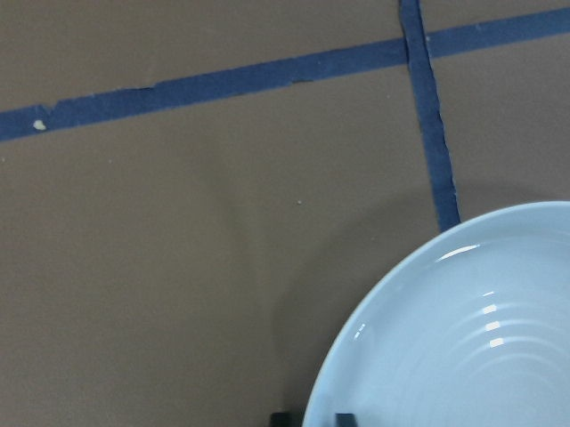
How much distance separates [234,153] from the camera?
6.00 inches

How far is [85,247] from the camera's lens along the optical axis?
148 mm

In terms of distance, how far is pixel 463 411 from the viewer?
158mm

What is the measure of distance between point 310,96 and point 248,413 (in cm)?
12.3

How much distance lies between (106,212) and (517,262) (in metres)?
0.154

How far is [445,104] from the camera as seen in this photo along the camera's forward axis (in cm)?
16.2

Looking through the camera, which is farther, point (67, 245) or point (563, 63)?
point (563, 63)

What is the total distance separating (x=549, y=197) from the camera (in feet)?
0.558

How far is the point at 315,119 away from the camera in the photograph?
15.6 cm

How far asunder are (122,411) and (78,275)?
5.3 cm

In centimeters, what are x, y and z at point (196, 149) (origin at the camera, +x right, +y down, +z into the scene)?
(-3.2, -2.4, 15.1)

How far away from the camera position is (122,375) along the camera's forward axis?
152 mm

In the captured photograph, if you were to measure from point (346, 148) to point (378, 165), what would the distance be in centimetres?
1.4

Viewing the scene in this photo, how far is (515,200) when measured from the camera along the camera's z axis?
16.8 centimetres

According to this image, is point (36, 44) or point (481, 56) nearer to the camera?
point (36, 44)

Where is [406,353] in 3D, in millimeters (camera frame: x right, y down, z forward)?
(45, 51, 154)

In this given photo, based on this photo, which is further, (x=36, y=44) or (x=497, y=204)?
(x=497, y=204)

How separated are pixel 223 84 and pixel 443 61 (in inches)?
3.37

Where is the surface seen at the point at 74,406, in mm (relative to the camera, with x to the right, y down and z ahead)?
(-77, 69, 150)

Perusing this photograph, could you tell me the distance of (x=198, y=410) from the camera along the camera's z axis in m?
0.157

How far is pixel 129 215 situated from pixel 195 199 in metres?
0.024
